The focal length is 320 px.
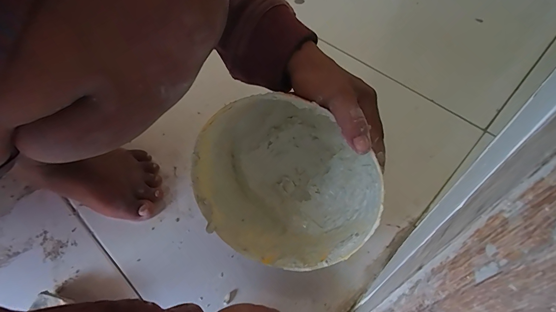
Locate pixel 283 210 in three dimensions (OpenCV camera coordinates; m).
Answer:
(0.007, 0.065, 0.389)

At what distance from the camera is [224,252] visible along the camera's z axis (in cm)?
38.8

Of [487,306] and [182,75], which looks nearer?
[487,306]

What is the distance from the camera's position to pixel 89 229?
1.322 ft

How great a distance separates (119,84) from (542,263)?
191 mm

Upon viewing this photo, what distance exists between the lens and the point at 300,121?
0.353 metres

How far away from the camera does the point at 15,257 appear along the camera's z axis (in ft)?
1.255

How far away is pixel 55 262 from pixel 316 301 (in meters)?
0.308

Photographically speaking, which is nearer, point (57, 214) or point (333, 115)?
point (333, 115)

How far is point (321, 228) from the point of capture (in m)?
0.368

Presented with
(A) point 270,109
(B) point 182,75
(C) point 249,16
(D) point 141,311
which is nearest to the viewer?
(B) point 182,75

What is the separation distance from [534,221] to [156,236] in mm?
397

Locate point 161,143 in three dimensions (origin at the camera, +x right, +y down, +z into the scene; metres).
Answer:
(-0.174, -0.018, 0.481)

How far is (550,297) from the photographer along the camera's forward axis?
0.233 ft

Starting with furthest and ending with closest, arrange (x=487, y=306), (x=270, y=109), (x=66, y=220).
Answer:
(x=66, y=220) > (x=270, y=109) > (x=487, y=306)

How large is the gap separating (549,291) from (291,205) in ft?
1.057

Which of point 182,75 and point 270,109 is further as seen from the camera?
point 270,109

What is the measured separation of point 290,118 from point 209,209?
0.130 metres

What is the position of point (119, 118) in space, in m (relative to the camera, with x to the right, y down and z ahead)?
(-0.099, -0.024, 0.201)

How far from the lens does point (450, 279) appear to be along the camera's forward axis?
10.1cm

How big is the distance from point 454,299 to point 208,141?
0.259 meters

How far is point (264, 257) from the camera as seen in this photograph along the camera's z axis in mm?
322

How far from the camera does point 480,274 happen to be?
0.087m
